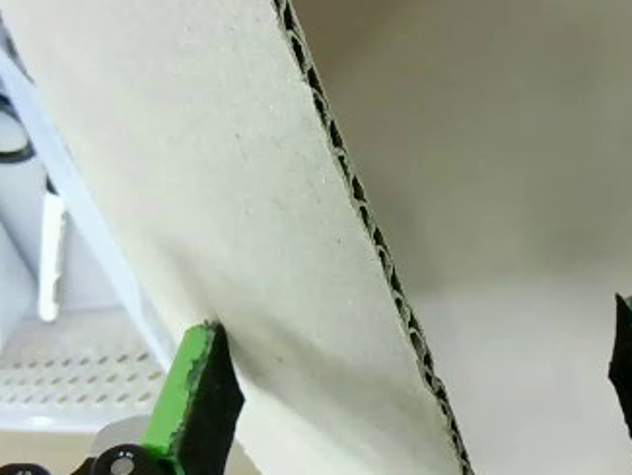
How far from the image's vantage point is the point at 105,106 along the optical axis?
12.8cm

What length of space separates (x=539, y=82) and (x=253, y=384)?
0.149 m

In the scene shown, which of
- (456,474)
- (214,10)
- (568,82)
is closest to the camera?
(214,10)

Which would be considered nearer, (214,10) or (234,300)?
(214,10)

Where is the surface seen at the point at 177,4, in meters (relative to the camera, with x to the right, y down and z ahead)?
(-0.021, -0.034, 0.101)

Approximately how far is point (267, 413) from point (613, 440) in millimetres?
242

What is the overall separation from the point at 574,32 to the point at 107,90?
0.536 ft

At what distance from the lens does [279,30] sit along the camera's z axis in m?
0.093

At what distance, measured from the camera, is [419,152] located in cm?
26.2

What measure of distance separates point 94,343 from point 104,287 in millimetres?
32

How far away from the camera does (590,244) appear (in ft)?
0.872

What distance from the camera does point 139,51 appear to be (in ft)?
0.370

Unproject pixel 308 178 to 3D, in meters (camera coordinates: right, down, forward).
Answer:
(-0.001, -0.009, 0.106)

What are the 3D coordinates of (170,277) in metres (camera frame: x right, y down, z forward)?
(-0.031, 0.009, 0.150)

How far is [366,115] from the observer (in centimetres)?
25.9

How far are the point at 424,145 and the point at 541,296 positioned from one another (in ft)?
0.280

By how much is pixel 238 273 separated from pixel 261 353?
22 mm

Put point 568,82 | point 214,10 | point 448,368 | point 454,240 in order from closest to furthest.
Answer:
1. point 214,10
2. point 568,82
3. point 454,240
4. point 448,368

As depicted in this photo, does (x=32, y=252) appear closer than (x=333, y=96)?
No

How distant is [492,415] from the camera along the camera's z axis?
336mm

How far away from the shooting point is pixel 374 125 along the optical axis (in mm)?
260

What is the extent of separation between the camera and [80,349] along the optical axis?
1.172 ft
